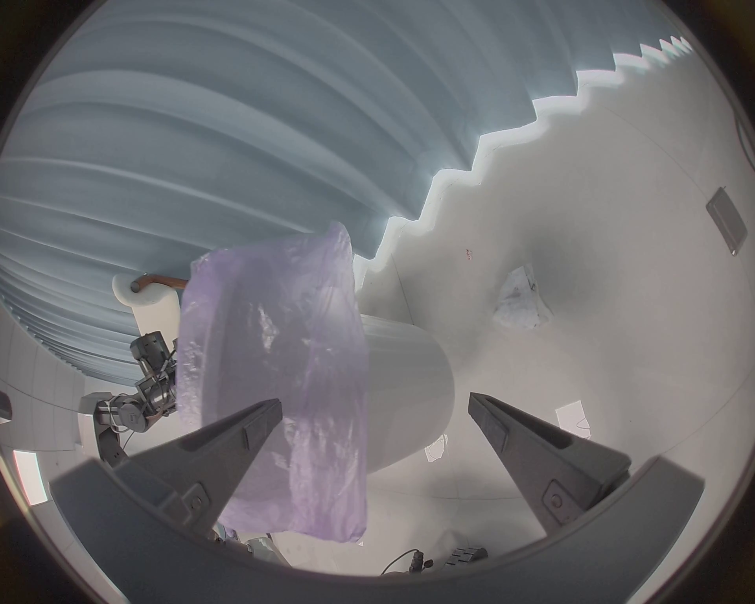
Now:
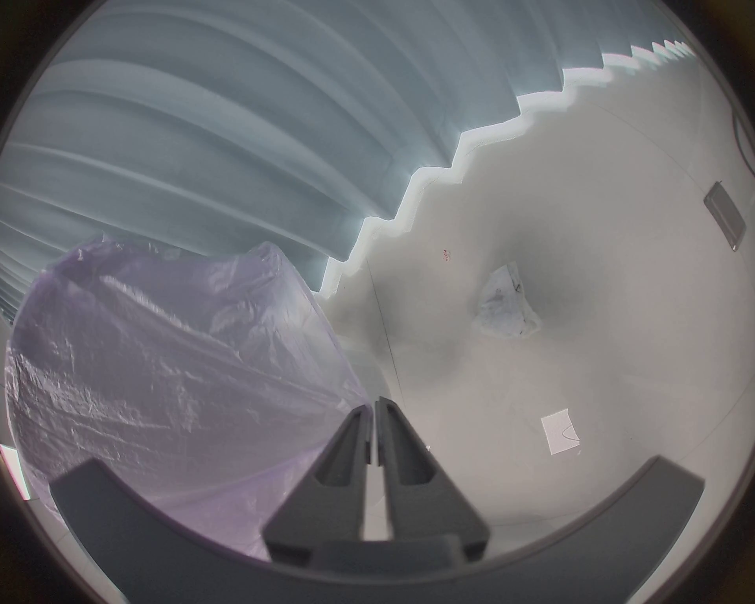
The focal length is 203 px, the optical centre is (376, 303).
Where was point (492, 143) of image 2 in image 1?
[510, 146]
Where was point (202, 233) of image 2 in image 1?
[236, 237]
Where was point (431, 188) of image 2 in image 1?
[451, 189]
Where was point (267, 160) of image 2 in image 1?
[297, 167]
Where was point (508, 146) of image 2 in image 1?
[524, 149]
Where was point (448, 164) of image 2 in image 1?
[469, 167]
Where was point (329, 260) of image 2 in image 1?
[356, 257]
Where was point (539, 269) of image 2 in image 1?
[553, 269]
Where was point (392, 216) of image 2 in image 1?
[416, 217]
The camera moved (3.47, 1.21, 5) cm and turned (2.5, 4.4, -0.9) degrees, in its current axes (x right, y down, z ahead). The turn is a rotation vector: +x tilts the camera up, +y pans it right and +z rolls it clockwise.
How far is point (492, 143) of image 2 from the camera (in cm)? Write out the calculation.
Same point in image 1: (510, 146)
Lens distortion: too large to triangulate
Estimated depth ≈ 40.7 cm
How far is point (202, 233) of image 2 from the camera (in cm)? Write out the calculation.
Same point in image 1: (236, 237)
Lens distortion: too large to triangulate
Estimated depth ≈ 44.6 cm
